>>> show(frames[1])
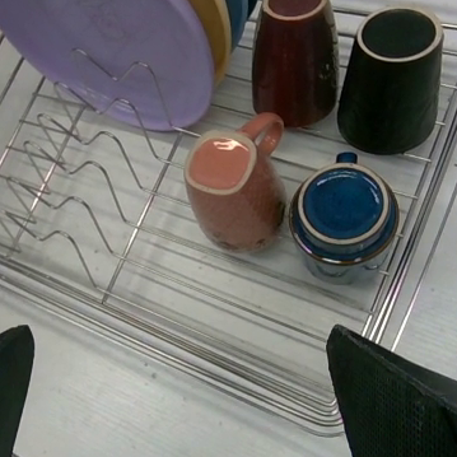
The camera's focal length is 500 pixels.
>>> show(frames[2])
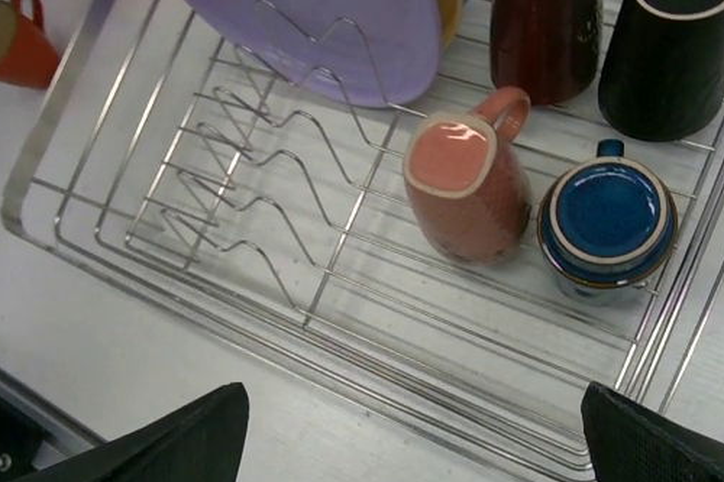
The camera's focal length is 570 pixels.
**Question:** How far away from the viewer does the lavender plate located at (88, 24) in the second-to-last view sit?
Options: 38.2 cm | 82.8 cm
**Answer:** 38.2 cm

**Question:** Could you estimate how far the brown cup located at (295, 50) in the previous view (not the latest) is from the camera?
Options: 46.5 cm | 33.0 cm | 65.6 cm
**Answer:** 33.0 cm

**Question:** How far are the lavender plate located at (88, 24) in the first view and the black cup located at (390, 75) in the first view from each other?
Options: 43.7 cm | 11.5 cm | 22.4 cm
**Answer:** 22.4 cm

